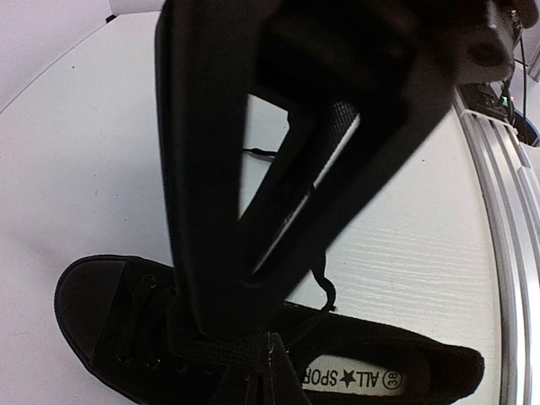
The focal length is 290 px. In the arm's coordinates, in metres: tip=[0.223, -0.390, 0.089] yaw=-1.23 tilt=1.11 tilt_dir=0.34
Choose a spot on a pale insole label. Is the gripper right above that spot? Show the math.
Pale insole label: at (331, 373)
Going straight down, the gripper lands at: (263, 342)
Gap right in the picture ≈ 0.039 m
Gap up in the picture ≈ -0.010 m
Picture right, in the arm's axes = (cos(yaw), sin(yaw)) = (cos(-1.23), sin(-1.23)) = (0.334, -0.942)
Picture up, in the arm's axes = (-sin(yaw), cos(yaw)) = (0.942, 0.334)
Move = gap right × picture right + gap up × picture up = 0.039 × (0.334, -0.942) + (-0.010) × (0.942, 0.334) = (0.004, -0.040) m
New position = tip + move = (0.223, -0.390) + (0.004, -0.040) = (0.227, -0.430) m
Length of the move = √(0.004² + (-0.040)²) = 0.040 m
Lined up (within 0.02 m)? 0.040 ≥ 0.02, so no
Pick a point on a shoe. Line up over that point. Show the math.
Shoe: at (116, 303)
Going straight down, the gripper lands at: (263, 342)
Gap right in the picture ≈ -0.082 m
Gap up in the picture ≈ 0.022 m
Picture right, in the arm's axes = (cos(yaw), sin(yaw)) = (cos(-1.23), sin(-1.23)) = (0.334, -0.942)
Picture up, in the arm's axes = (-sin(yaw), cos(yaw)) = (0.942, 0.334)
Move = gap right × picture right + gap up × picture up = -0.082 × (0.334, -0.942) + 0.022 × (0.942, 0.334) = (-0.007, 0.085) m
New position = tip + move = (0.223, -0.390) + (-0.007, 0.085) = (0.216, -0.305) m
Length of the move = √((-0.007)² + 0.085²) = 0.085 m
Lined up to begin with (within 0.02 m)? 0.085 ≥ 0.02, so no
